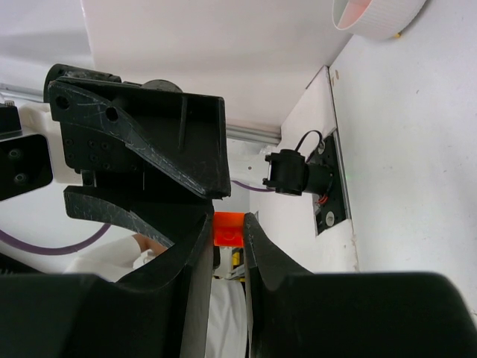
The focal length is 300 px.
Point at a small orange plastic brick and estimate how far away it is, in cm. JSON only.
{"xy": [227, 223], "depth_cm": 14.5}
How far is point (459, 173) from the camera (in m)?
0.347
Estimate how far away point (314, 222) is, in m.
0.670
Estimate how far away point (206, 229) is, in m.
0.118
